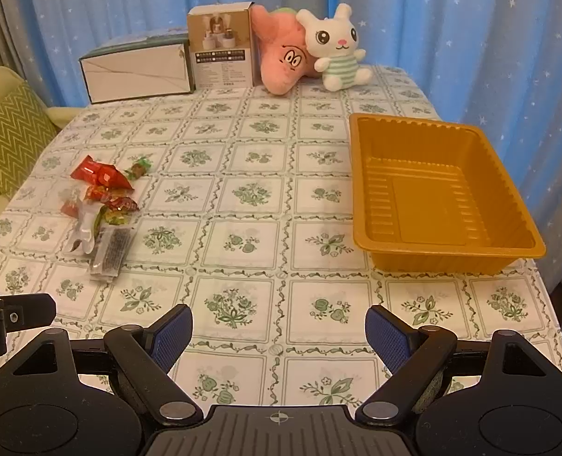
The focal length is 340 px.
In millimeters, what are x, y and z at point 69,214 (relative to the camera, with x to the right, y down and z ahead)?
(-307, -20, 438)

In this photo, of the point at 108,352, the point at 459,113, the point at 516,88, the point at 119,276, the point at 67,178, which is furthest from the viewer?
the point at 459,113

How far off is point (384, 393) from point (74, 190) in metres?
0.57

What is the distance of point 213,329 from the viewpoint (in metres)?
0.33

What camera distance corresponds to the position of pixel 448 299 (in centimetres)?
33.9

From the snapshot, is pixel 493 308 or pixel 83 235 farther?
pixel 83 235

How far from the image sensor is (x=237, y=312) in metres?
0.34

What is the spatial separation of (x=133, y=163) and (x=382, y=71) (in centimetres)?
63.5

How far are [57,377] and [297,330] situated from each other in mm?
283

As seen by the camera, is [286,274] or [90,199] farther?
[90,199]

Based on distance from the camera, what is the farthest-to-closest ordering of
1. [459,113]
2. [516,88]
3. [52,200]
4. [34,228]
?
[459,113] → [516,88] → [52,200] → [34,228]

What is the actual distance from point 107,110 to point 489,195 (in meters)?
0.77

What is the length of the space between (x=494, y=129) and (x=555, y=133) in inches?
9.71

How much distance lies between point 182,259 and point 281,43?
1.735ft

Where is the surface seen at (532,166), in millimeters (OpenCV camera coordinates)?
(864, -209, 954)

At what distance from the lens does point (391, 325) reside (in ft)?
0.34

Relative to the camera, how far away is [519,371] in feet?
0.22

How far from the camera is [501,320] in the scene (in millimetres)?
313

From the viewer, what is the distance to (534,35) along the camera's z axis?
2.061 feet

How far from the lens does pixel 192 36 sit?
2.135 feet

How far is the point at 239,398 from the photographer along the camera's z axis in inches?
10.99

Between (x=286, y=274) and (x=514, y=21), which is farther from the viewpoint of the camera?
(x=514, y=21)

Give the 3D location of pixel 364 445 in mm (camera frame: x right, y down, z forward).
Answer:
(14, 35, 47)
